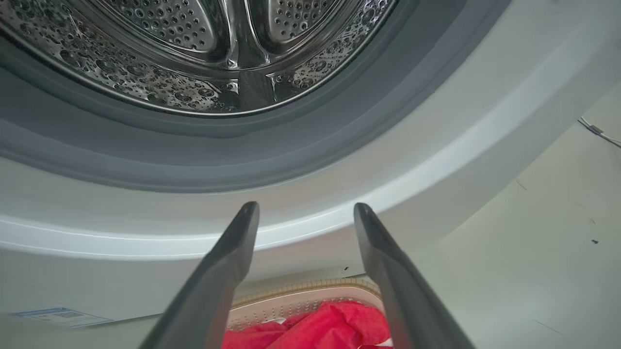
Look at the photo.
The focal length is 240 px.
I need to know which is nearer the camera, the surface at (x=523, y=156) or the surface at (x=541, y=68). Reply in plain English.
The surface at (x=541, y=68), I think.
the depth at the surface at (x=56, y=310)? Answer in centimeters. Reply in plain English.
The surface at (x=56, y=310) sits about 23.2 centimeters away.
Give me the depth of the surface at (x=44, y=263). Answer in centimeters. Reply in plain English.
The depth is 17.7 centimeters.
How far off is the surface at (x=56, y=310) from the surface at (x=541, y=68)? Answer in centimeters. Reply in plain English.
The distance is about 47.2 centimeters.
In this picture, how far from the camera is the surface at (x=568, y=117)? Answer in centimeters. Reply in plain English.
Looks like 16.9 centimeters.
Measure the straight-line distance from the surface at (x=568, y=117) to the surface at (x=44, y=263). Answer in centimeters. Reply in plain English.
Roughly 41.8 centimeters in a straight line.
